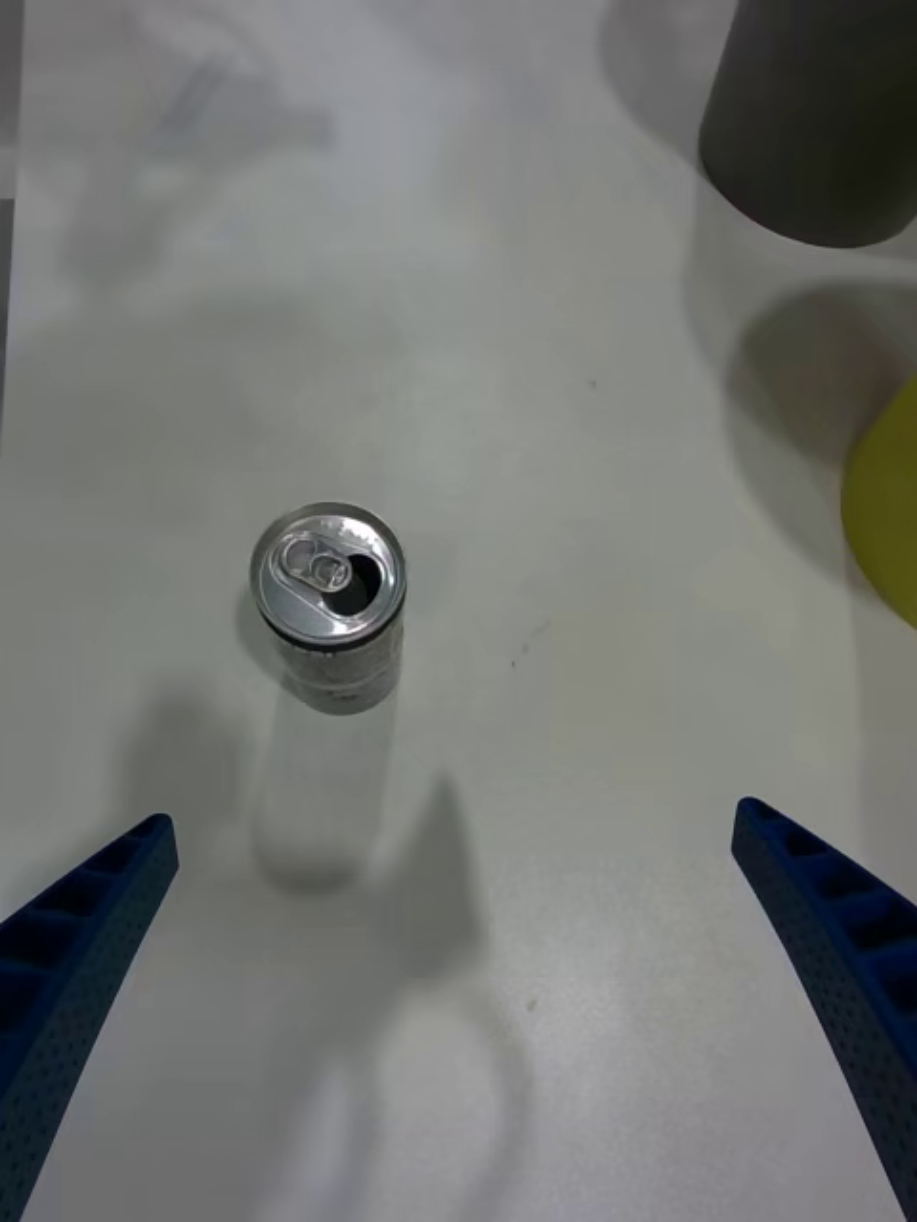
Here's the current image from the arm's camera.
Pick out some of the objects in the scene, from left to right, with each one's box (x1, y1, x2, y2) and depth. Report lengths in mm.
1. silver soda can: [250, 502, 407, 714]; 245 mm
2. dark gray cylinder: [699, 0, 917, 246]; 414 mm

